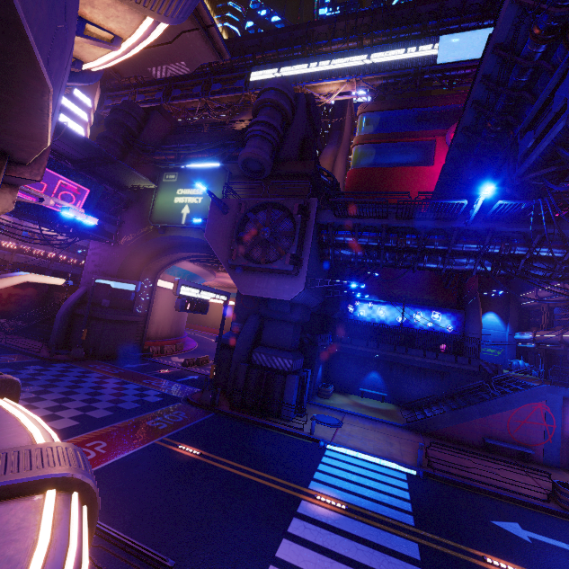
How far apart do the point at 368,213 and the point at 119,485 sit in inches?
639

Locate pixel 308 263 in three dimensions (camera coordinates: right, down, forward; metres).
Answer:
(1.42, -1.21, 16.77)

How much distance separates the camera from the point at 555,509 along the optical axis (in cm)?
1216

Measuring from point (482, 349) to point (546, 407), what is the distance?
19781mm

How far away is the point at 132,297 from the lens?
24.0 m

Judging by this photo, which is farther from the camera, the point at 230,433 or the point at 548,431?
the point at 548,431

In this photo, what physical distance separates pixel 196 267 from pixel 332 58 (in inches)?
1360

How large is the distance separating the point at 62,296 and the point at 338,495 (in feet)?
154

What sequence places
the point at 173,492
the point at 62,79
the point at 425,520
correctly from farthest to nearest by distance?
1. the point at 425,520
2. the point at 173,492
3. the point at 62,79

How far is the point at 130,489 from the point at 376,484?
31.1ft

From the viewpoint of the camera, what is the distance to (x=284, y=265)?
15.8 meters

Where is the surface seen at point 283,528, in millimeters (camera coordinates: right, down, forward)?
(-26, 7415, 8717)

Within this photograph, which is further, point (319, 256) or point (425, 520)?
point (319, 256)

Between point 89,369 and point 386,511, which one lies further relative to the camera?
point 89,369

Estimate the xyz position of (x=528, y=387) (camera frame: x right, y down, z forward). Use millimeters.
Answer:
(15422, 6515, 18155)

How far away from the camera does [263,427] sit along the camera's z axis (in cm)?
1646

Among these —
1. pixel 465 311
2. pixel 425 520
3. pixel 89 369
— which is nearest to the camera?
pixel 425 520

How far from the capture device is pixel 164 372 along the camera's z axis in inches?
995

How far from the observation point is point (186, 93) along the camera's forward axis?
160 feet

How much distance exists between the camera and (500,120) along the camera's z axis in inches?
563

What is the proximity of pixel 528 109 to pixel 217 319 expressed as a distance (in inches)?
2593

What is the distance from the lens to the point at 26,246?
3977cm

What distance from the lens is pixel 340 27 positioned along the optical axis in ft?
130
